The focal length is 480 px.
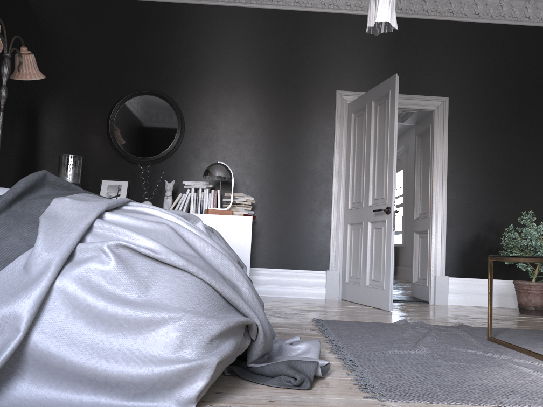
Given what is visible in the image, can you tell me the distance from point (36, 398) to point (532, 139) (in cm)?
613

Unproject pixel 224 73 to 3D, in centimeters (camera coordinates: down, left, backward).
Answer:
(-159, 57, -586)

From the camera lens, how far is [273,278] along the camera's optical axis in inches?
221

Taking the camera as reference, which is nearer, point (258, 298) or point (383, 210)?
point (258, 298)

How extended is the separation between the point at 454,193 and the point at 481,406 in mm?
4461

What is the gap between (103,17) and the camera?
19.3 ft

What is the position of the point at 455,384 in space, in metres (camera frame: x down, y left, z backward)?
(0.75, -0.76, -1.95)

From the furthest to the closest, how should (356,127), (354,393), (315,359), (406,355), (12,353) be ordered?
1. (356,127)
2. (406,355)
3. (315,359)
4. (354,393)
5. (12,353)

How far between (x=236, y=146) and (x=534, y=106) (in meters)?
3.73

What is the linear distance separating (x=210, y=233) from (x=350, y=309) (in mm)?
2401

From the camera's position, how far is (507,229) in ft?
17.6

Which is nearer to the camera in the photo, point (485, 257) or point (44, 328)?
point (44, 328)

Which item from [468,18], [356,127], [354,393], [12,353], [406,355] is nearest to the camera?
[12,353]

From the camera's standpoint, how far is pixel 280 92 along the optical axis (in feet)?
19.2

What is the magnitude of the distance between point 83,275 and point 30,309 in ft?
0.61

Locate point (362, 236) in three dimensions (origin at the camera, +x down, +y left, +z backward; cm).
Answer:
(36, -100, -524)

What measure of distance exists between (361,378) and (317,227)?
12.4 feet

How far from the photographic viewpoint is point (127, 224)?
182 cm

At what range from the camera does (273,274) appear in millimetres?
5610

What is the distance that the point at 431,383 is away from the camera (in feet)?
6.43

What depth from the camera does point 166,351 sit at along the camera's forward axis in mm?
1505

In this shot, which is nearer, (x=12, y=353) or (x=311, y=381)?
(x=12, y=353)

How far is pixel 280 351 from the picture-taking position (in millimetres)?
2246
